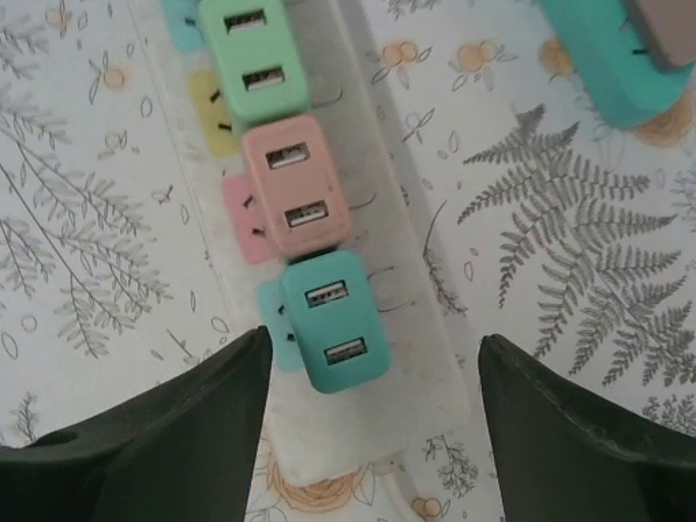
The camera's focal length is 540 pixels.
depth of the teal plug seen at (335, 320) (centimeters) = 15.9
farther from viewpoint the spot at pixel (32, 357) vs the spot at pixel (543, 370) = spot at pixel (32, 357)
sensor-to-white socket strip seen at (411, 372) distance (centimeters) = 20.6
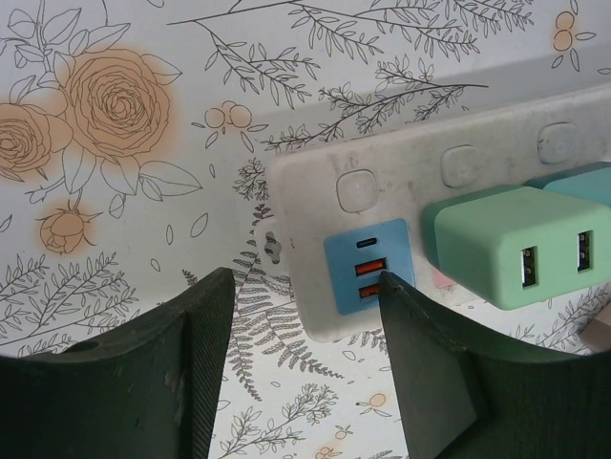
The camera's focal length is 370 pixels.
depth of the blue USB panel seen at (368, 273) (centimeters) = 14.9
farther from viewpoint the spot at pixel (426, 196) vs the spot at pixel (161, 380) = spot at pixel (426, 196)
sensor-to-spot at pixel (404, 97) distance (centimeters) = 16.5
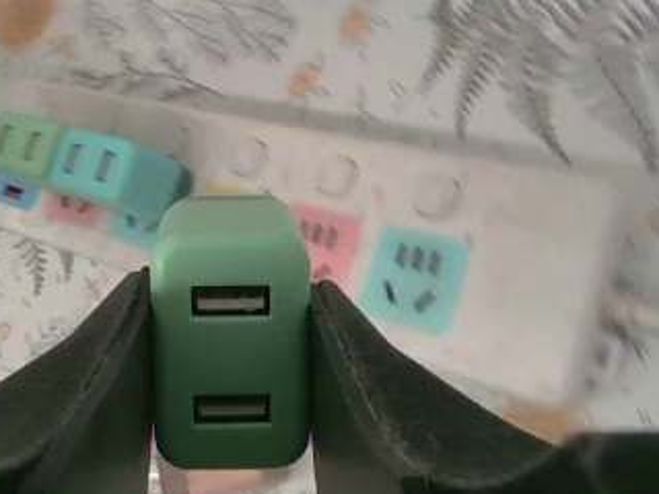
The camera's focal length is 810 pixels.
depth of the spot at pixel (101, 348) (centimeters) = 10.3
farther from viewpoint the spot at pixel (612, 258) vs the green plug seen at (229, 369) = spot at pixel (612, 258)
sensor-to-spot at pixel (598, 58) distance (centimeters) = 32.1
